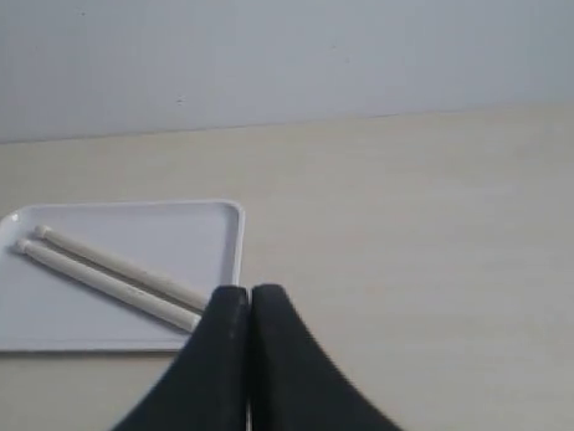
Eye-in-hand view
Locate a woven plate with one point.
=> not in view
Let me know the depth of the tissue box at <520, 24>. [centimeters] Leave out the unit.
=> no tissue box in view
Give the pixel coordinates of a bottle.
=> not found
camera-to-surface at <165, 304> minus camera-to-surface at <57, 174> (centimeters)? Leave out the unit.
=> -17.0
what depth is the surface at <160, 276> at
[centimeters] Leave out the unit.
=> 55.4
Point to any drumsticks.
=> <109, 272>
